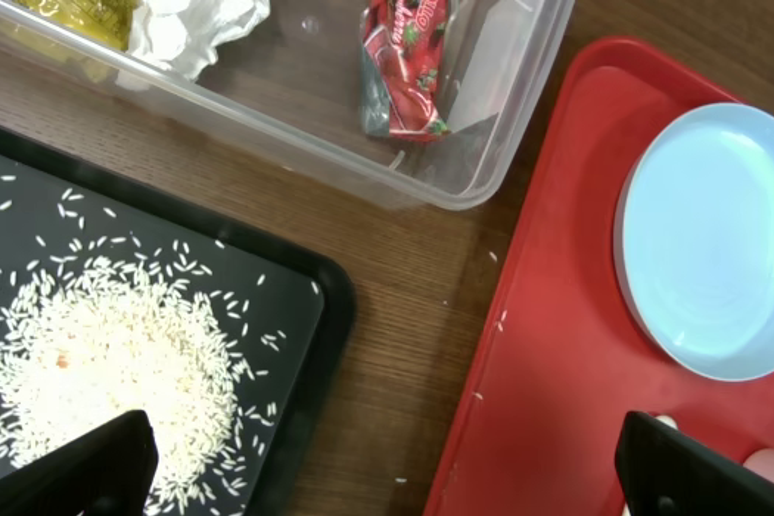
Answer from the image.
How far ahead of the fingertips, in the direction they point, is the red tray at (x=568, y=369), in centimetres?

Around 17 centimetres

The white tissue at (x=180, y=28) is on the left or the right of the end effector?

Left

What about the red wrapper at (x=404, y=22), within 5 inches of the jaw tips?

No

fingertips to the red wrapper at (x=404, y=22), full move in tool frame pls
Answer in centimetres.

1 centimetre right, 8 centimetres up, 21 centimetres forward

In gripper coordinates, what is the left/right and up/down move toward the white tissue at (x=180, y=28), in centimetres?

9 centimetres left, 7 centimetres up

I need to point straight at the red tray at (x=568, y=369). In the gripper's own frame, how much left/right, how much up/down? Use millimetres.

114 millimetres right, 120 millimetres down

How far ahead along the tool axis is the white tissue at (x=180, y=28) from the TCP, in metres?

Around 0.17 metres

